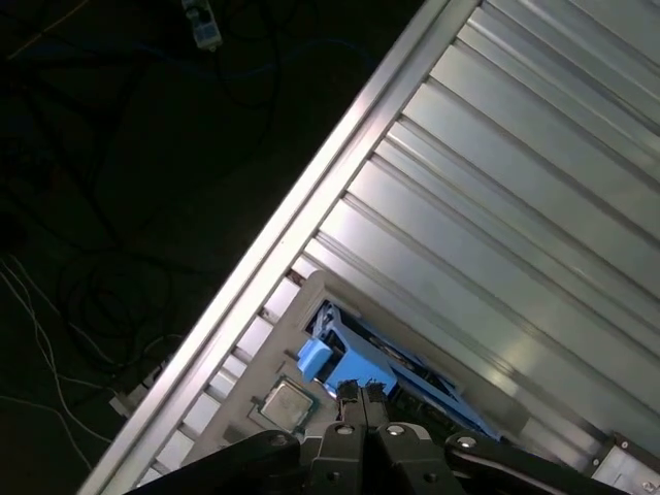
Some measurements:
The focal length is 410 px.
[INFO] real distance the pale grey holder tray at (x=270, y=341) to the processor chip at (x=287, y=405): 5 cm
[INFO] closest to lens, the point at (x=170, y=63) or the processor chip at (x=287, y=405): The processor chip at (x=287, y=405)
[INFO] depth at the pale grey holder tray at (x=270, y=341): 33 cm
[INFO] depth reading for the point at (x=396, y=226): 34 cm
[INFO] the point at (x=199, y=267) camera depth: 116 cm
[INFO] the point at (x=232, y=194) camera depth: 116 cm
